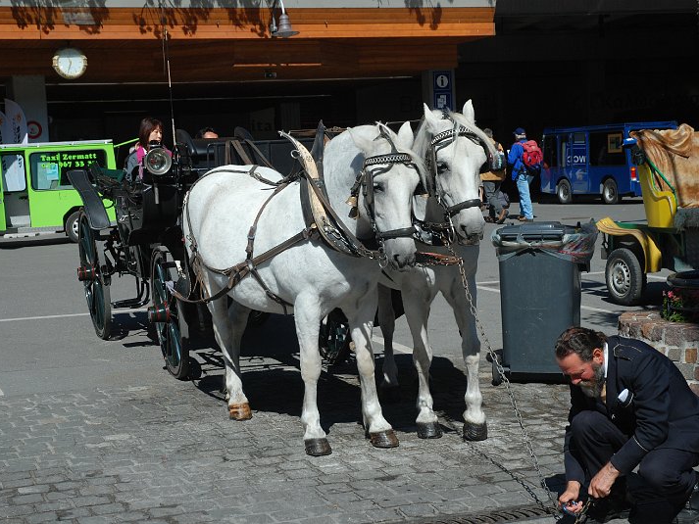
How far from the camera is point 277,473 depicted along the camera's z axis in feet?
20.5

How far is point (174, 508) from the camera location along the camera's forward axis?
564 cm

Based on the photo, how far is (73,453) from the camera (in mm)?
6795

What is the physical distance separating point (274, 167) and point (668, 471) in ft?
18.5

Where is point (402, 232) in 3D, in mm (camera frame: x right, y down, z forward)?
(303, -168, 5952)

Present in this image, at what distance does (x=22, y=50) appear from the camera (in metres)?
24.4

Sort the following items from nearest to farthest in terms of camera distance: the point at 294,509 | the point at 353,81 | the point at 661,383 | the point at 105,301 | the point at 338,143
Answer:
the point at 661,383 → the point at 294,509 → the point at 338,143 → the point at 105,301 → the point at 353,81

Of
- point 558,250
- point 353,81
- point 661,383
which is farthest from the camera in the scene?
point 353,81

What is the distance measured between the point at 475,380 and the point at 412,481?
1139 millimetres

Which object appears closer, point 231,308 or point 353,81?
point 231,308

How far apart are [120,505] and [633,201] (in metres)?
24.9

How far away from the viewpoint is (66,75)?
23784 millimetres

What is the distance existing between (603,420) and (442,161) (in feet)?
6.66

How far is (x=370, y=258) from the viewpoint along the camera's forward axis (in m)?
6.32

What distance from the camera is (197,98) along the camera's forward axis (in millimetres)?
34245

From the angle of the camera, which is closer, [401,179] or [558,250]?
[401,179]

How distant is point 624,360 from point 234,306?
418 cm

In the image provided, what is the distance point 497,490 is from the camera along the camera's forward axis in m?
5.80

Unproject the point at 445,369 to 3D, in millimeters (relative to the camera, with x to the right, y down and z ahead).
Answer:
(834, 937, 9027)

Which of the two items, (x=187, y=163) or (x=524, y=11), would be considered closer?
(x=187, y=163)

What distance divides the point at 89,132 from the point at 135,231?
2844 cm

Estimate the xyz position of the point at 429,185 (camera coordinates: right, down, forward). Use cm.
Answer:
(49, -46, 627)

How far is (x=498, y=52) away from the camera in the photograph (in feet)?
127
